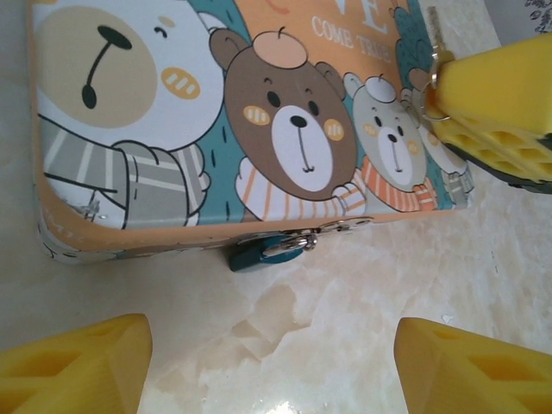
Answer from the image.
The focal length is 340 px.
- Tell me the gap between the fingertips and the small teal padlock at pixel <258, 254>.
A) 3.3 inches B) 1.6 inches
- B)
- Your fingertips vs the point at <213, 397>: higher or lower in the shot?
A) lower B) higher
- B)
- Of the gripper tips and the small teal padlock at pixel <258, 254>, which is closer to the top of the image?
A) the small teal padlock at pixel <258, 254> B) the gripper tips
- A)
